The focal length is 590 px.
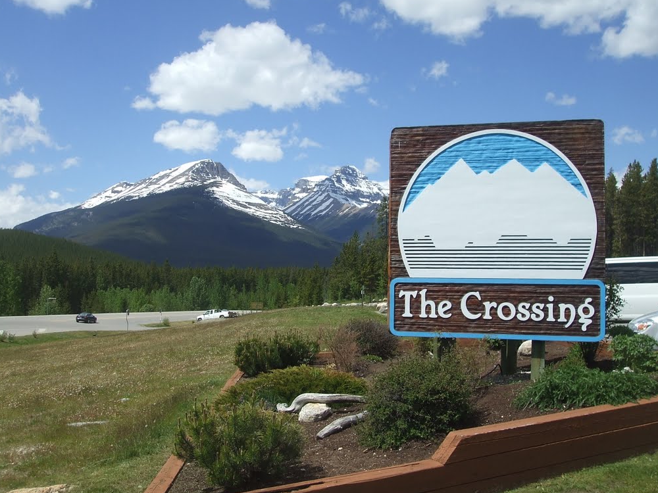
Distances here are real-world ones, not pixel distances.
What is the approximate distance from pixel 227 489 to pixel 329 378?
373 cm

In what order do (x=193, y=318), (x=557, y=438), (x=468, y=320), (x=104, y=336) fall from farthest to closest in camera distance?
1. (x=193, y=318)
2. (x=104, y=336)
3. (x=468, y=320)
4. (x=557, y=438)

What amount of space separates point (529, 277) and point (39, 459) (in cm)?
777

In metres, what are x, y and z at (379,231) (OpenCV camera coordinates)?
(5.86, -1.77, 67.62)

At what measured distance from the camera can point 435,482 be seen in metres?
5.36

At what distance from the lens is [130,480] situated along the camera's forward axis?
7.00 meters

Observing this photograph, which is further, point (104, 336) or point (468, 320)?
point (104, 336)

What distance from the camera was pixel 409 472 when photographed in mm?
5290

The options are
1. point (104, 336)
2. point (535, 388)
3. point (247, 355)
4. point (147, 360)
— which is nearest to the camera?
point (535, 388)

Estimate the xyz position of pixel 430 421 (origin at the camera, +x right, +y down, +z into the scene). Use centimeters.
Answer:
(113, 194, 652)

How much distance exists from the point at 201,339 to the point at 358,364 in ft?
53.8

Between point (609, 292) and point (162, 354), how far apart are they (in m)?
16.6

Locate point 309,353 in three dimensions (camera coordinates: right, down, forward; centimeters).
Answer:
(-41, 228, 1245)

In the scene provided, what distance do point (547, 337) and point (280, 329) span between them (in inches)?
702

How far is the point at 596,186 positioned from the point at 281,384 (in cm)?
554

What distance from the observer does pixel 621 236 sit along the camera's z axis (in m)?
65.5

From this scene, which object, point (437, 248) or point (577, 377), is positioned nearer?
point (577, 377)

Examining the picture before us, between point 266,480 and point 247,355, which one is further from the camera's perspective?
point 247,355

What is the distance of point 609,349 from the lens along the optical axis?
8614mm

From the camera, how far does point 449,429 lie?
21.4ft

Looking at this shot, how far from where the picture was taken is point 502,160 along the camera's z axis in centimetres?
840

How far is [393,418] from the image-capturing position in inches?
259

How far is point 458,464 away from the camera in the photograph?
5450 mm
